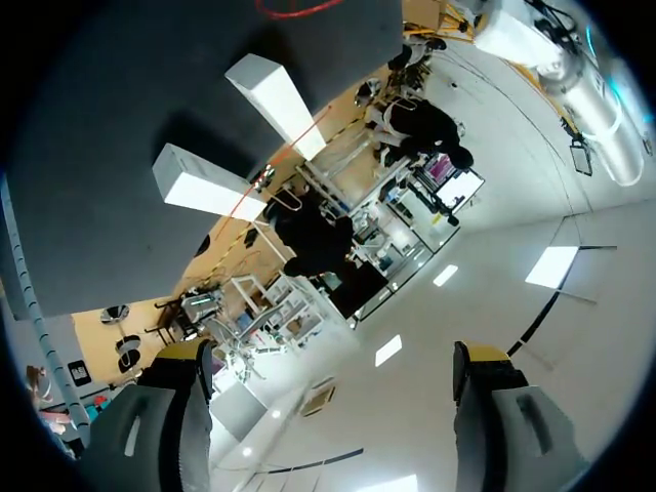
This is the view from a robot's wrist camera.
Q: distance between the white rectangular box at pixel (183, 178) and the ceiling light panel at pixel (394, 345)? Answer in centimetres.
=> 400.7 centimetres
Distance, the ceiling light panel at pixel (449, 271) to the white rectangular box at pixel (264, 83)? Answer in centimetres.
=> 506.9 centimetres
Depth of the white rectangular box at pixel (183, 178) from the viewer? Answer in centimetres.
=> 26.4 centimetres
